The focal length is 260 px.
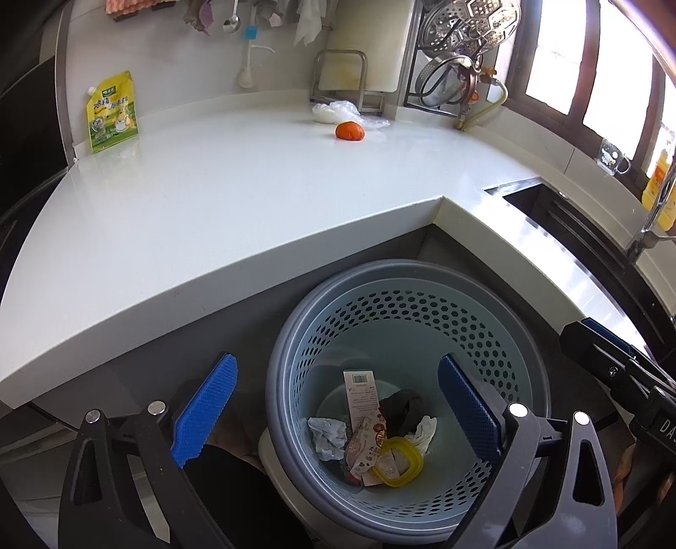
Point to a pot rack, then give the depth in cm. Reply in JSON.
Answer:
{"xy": [415, 71], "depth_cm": 45.0}

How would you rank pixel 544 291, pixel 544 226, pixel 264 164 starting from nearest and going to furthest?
pixel 544 291, pixel 264 164, pixel 544 226

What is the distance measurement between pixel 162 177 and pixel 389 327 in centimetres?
33.7

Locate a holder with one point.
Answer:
[363,51]

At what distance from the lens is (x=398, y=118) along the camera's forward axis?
53.7 centimetres

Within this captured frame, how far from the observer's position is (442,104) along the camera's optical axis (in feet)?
1.80

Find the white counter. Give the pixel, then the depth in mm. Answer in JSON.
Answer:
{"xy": [237, 199], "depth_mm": 198}

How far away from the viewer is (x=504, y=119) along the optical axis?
1.805 ft

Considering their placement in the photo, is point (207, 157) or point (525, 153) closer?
point (207, 157)

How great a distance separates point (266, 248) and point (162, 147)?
0.34m

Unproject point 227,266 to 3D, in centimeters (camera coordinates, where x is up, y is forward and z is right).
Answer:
(1.0, 14.7, -6.7)

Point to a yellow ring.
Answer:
(399, 460)

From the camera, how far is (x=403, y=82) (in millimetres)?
475

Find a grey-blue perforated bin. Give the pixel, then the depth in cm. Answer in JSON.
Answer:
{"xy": [406, 270], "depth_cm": 26.7}

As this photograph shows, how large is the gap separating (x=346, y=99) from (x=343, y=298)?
552 mm

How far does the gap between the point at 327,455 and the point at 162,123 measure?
2.433 ft

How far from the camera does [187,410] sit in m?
0.07

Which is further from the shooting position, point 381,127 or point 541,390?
point 381,127

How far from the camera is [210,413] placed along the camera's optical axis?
7.9 centimetres

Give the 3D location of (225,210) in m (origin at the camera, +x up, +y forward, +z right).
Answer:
(0.057, 0.185, -0.089)

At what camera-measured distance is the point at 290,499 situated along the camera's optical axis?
30.4 cm

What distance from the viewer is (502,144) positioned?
23.11 inches

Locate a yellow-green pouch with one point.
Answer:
(112, 112)
